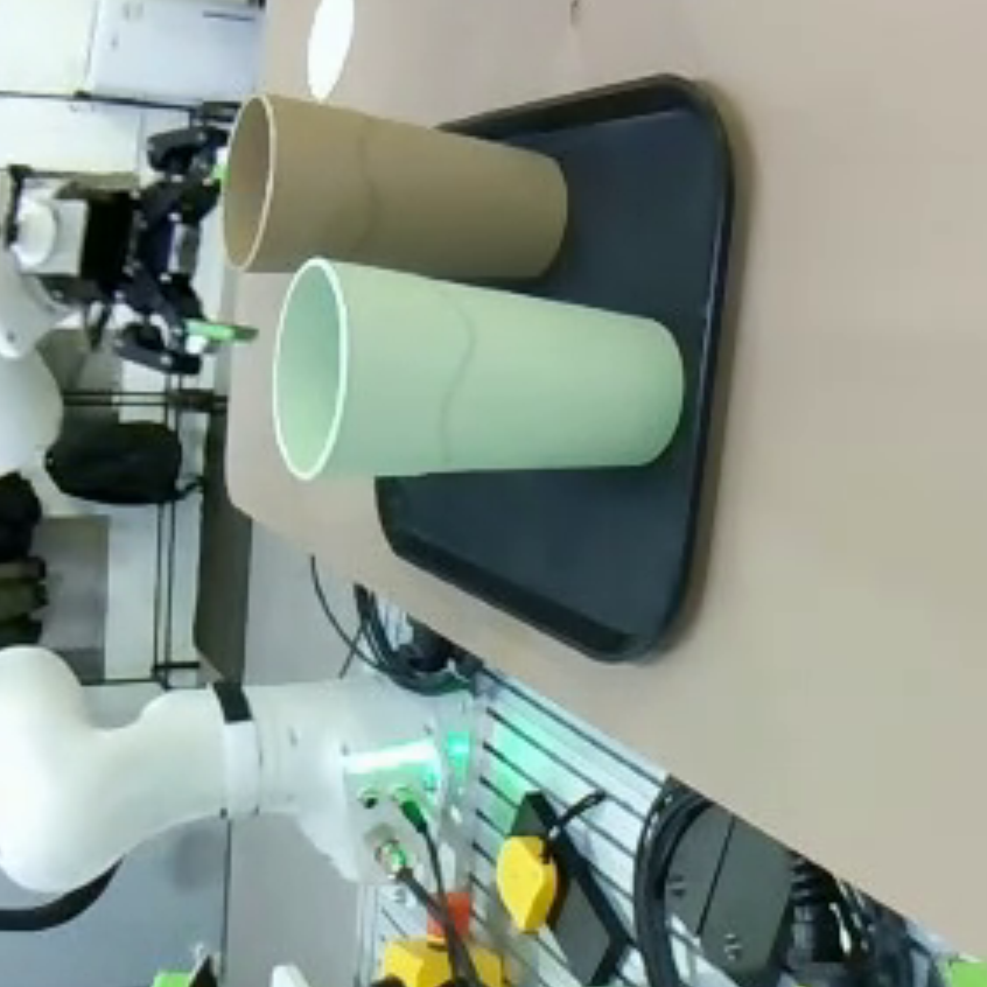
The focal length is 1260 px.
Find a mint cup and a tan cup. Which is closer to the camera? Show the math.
Mint cup: at (411, 376), depth ≈ 45.8 cm
Tan cup: at (341, 183), depth ≈ 54.5 cm
Comparison: 45.8 < 54.5
Closer: mint cup
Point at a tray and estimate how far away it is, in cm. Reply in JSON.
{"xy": [582, 558], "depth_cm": 61.0}
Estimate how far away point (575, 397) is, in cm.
50.6
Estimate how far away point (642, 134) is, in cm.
54.9
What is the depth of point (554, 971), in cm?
93.5
